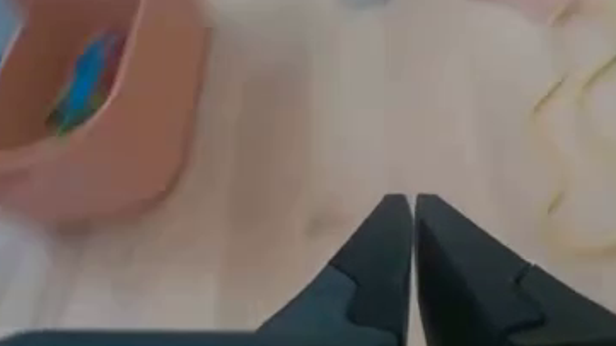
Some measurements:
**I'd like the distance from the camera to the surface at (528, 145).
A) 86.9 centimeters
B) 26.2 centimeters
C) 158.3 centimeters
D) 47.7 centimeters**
B

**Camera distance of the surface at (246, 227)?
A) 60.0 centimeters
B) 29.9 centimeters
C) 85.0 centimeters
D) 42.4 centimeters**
B

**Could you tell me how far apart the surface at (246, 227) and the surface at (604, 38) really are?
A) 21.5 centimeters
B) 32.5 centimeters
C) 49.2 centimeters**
A

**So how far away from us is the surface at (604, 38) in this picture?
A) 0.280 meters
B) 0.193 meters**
A

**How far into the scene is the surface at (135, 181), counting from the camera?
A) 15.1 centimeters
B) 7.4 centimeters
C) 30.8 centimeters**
C

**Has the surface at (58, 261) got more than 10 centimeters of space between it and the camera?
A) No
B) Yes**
B

